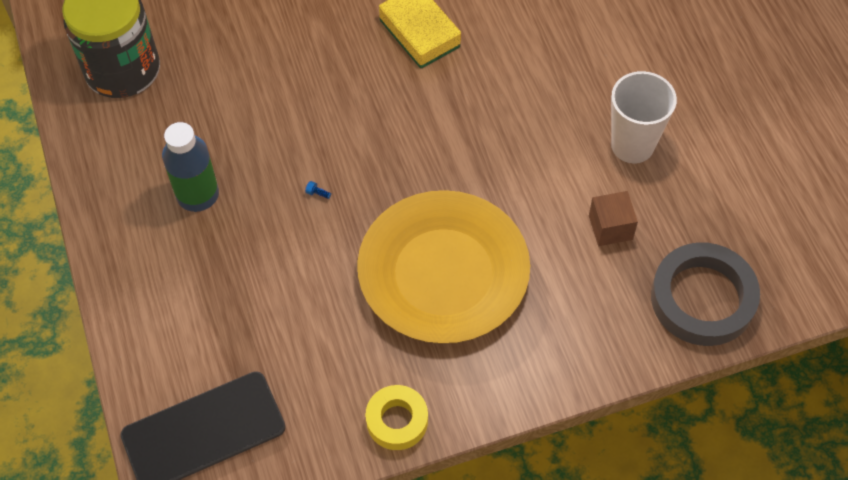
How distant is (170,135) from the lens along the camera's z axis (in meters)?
1.333

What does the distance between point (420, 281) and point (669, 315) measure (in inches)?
10.36

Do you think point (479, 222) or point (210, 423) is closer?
point (210, 423)

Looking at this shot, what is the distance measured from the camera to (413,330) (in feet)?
4.367

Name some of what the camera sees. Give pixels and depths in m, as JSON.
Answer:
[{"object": "bottle", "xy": [189, 168], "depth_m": 1.351}]

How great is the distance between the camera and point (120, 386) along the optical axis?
1.323m

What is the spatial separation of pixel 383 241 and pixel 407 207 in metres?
0.048

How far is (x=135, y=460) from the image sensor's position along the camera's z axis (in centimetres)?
127.5

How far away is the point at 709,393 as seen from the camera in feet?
6.718

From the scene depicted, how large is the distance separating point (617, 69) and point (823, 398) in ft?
2.642

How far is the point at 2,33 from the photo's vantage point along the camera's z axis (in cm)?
241.3

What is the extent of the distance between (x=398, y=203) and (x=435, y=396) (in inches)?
8.72

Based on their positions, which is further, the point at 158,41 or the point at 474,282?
the point at 158,41

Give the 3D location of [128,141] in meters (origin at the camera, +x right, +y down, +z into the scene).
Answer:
(-0.337, -0.112, 1.470)

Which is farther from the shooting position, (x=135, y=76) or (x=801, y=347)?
(x=135, y=76)

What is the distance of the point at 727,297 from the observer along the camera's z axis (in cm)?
136.6

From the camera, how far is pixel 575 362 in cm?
133.1

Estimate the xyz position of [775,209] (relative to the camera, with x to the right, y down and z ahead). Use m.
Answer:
(0.387, -0.034, 1.418)
